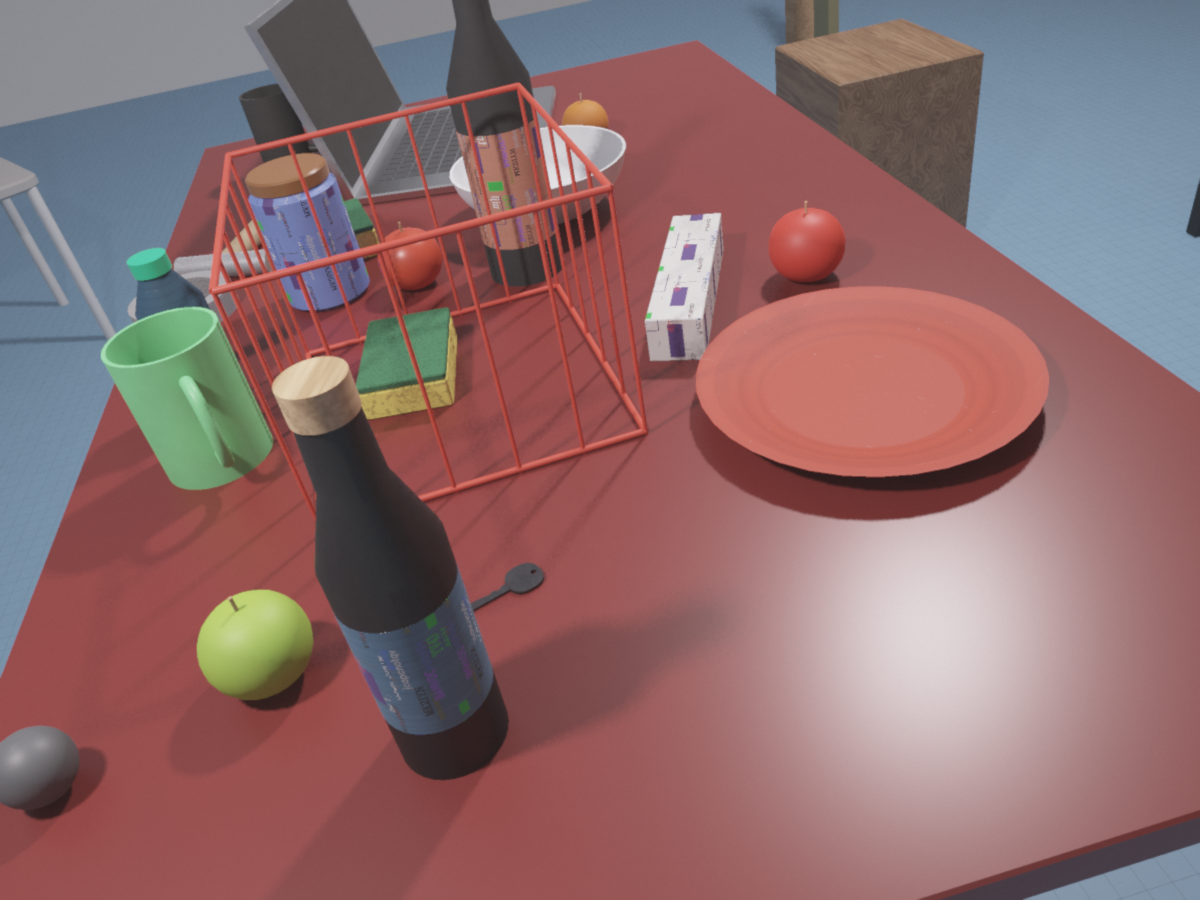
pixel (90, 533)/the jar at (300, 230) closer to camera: Pixel (90, 533).
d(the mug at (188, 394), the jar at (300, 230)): 0.280 metres.
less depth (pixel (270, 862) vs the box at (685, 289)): Pixel (270, 862).
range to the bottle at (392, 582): 0.389 metres.
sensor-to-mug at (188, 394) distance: 0.639 metres.
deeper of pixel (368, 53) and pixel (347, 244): Pixel (368, 53).
